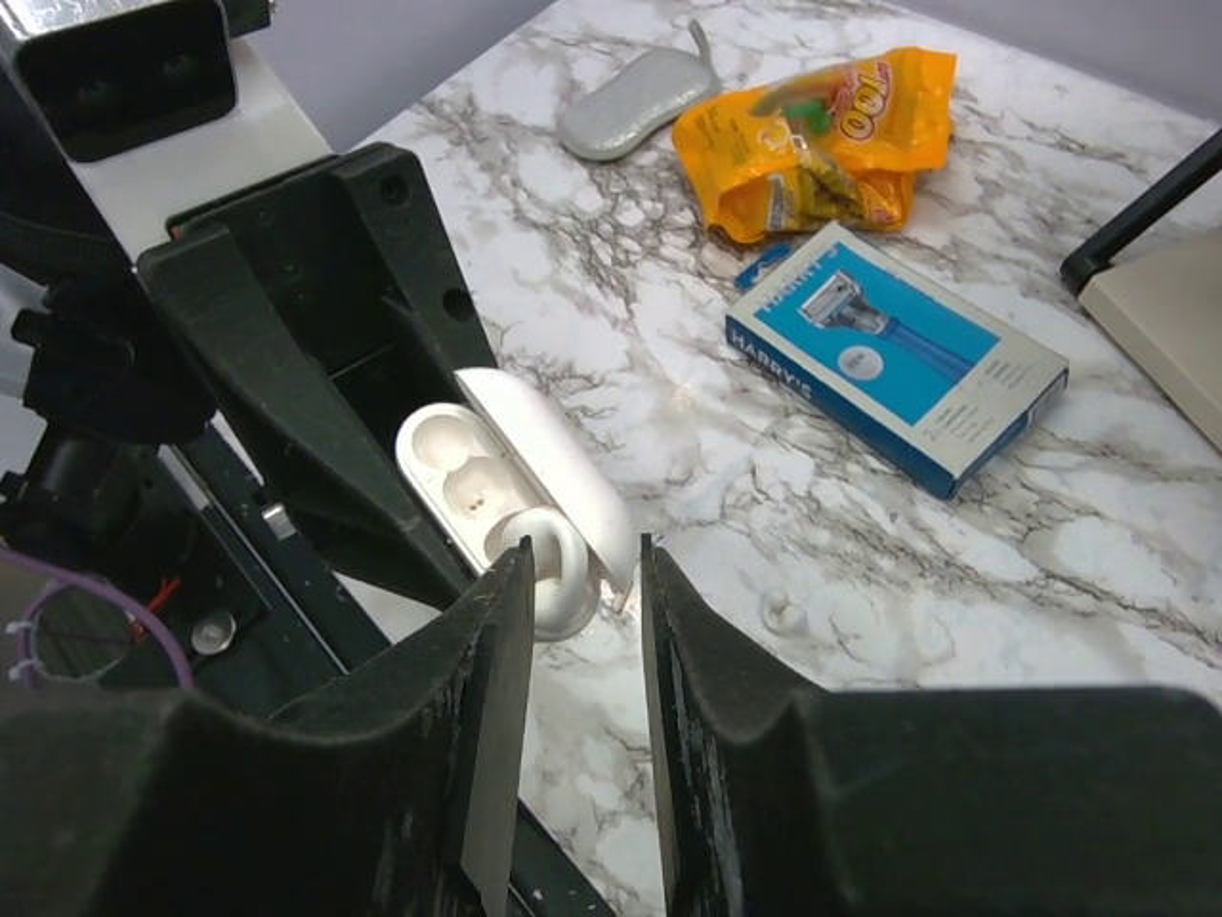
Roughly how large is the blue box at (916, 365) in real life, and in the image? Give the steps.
True span ≈ 19.2 cm
Endpoints: (781, 265), (1014, 438)
Span in pixels = sqrt((1014 - 781)^2 + (438 - 265)^2) = 290 px
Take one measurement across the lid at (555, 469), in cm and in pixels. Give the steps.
True span ≈ 1.2 cm
Endpoints: (539, 483), (581, 450)
Span in pixels = sqrt((581 - 539)^2 + (483 - 450)^2) = 53 px
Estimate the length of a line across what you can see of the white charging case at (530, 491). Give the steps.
True span ≈ 3.8 cm
Endpoints: (456, 547), (583, 452)
Span in pixels = sqrt((583 - 456)^2 + (547 - 452)^2) = 159 px
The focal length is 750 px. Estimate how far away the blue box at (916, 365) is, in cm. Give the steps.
Depth = focal length * true span / span in pixels = 750 * 19.2 / 290 = 49.7 cm
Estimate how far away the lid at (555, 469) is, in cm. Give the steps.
Depth = focal length * true span / span in pixels = 750 * 1.2 / 53 = 17.0 cm
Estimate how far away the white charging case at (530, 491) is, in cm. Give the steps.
Depth = focal length * true span / span in pixels = 750 * 3.8 / 159 = 17.9 cm
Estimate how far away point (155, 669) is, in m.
0.49
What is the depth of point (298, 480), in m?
0.21
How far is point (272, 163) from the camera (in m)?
0.20
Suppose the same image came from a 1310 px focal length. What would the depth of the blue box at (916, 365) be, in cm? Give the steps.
Depth = focal length * true span / span in pixels = 1310 * 19.2 / 290 = 86.7 cm
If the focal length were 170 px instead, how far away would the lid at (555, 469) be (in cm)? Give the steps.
Depth = focal length * true span / span in pixels = 170 * 1.2 / 53 = 3.8 cm
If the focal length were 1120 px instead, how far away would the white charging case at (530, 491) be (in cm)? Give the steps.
Depth = focal length * true span / span in pixels = 1120 * 3.8 / 159 = 26.8 cm
